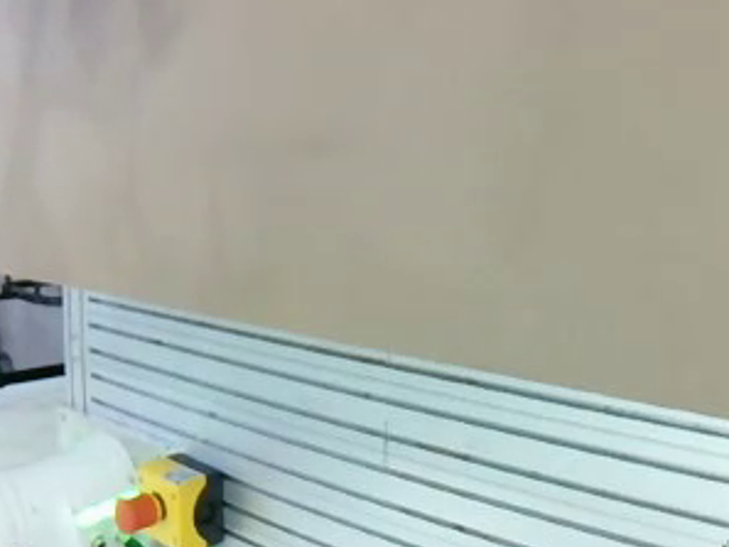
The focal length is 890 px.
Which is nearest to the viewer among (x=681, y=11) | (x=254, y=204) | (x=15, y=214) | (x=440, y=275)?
(x=681, y=11)

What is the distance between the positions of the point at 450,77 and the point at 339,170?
98 mm

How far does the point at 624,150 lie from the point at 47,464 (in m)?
0.75

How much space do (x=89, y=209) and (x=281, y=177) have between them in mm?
248

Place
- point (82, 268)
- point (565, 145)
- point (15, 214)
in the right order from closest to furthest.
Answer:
1. point (565, 145)
2. point (82, 268)
3. point (15, 214)

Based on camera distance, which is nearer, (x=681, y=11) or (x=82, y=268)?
(x=681, y=11)

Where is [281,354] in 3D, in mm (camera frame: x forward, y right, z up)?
(803, -76, -73)

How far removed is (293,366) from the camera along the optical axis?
0.80 meters

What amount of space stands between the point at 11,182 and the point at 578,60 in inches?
24.45

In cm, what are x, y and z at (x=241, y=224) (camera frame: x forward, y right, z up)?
(61.1, -8.5, 3.4)

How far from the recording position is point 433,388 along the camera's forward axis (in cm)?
68.6

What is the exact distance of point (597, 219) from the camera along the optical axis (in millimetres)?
432

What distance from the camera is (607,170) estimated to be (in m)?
0.42

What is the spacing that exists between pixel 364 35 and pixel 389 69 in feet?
0.10

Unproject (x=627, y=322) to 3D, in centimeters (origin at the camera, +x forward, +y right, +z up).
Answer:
(42.5, 12.9, -2.4)

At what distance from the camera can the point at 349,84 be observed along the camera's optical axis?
0.53m

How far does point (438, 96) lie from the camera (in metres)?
0.49

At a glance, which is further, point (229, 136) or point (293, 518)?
point (293, 518)

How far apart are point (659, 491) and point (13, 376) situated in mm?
1011

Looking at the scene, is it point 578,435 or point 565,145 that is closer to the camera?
point 565,145

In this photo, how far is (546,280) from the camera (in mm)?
455

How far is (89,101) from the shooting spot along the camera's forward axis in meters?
0.73

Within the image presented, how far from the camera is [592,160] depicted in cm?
43.0
